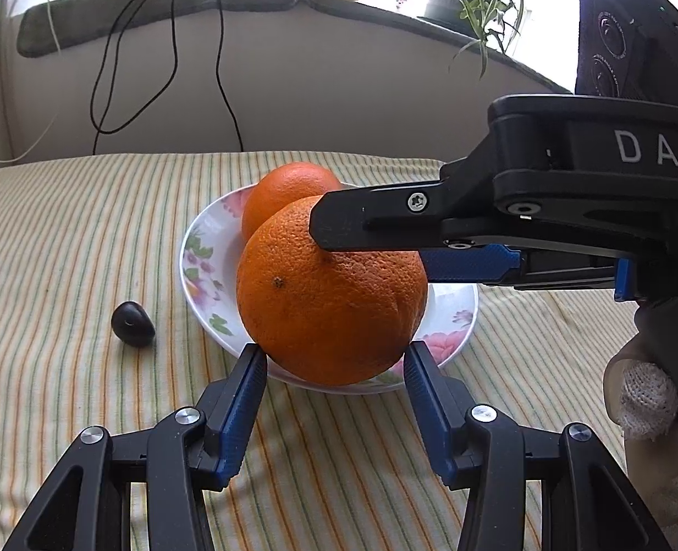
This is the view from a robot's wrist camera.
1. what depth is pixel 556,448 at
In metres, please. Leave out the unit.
0.064
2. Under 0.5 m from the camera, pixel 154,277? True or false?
True.
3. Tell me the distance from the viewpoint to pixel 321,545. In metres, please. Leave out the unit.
0.107
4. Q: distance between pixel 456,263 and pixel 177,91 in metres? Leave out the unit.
0.429
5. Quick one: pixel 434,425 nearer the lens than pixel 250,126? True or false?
True.
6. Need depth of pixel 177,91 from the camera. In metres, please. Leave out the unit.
0.370
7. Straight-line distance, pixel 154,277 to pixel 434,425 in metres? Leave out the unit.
0.186
